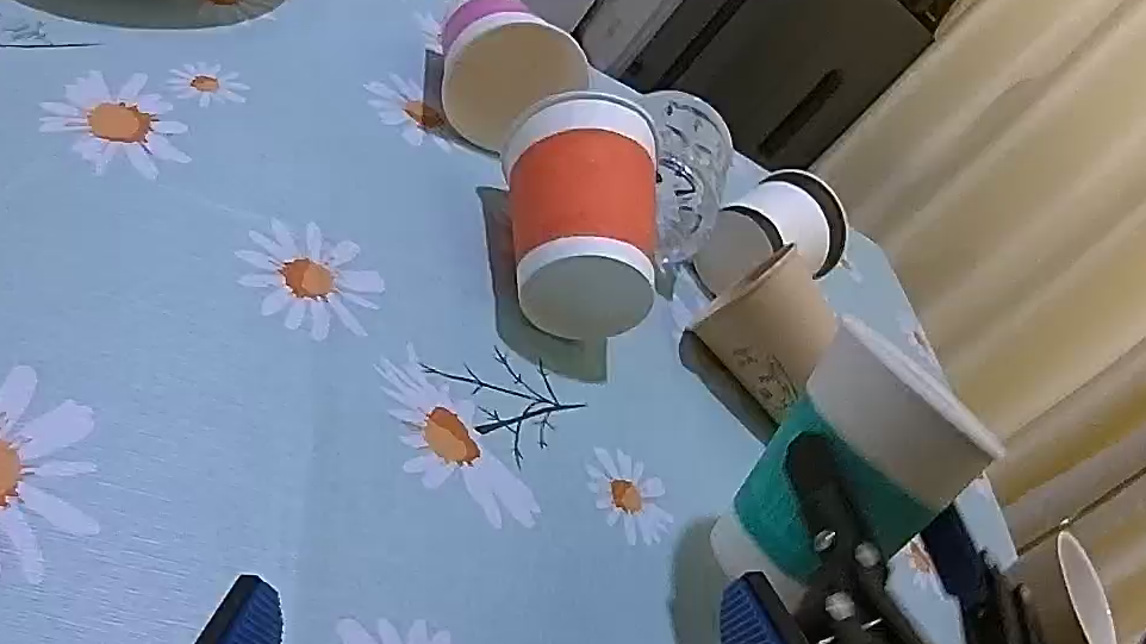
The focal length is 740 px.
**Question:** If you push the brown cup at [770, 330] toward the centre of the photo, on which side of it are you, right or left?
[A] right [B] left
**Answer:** A

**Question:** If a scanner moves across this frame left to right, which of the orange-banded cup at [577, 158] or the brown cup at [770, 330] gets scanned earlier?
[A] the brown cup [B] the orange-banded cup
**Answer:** B

